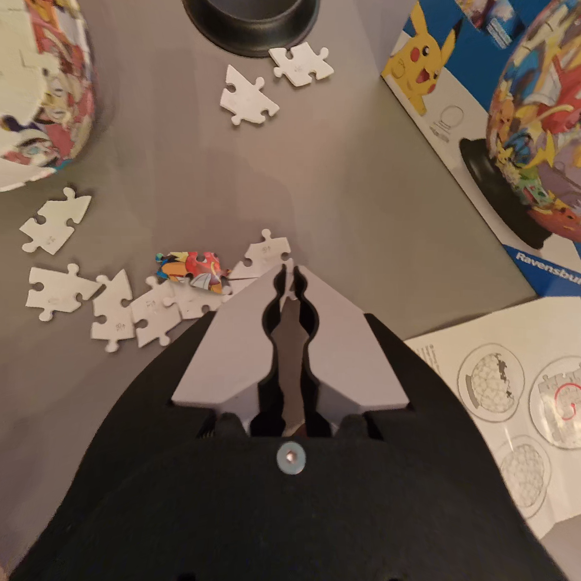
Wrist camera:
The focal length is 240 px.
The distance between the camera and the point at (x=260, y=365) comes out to 0.074 m.
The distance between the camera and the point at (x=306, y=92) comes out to 0.162 m.
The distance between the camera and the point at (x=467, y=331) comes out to 0.164 m.
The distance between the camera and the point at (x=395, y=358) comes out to 0.077 m.
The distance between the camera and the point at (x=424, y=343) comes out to 0.162 m.
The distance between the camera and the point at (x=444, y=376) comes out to 0.162 m.
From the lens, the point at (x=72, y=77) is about 0.094 m away.
